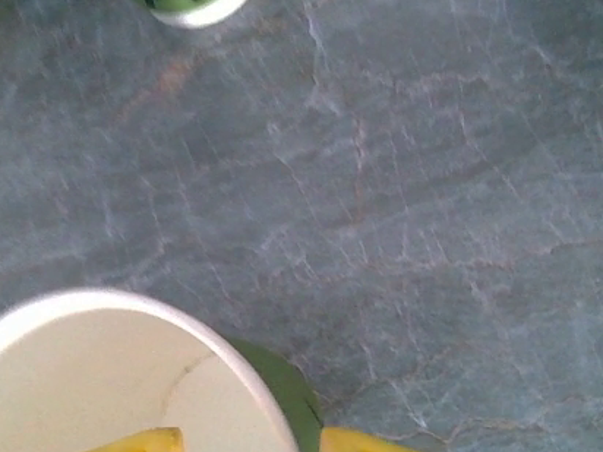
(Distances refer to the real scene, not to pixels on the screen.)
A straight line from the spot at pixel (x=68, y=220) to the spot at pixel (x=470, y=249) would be one hundred sixty-four millimetres long.
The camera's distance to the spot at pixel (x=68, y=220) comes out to two hundred forty millimetres.
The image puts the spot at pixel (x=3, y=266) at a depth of two hundred forty-two millimetres.
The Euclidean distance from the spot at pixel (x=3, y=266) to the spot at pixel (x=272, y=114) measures one hundred thirty-six millimetres.
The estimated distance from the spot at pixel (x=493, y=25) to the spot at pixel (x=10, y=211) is two hundred fourteen millimetres.
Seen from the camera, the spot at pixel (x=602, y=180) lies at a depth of two hundred two millimetres.
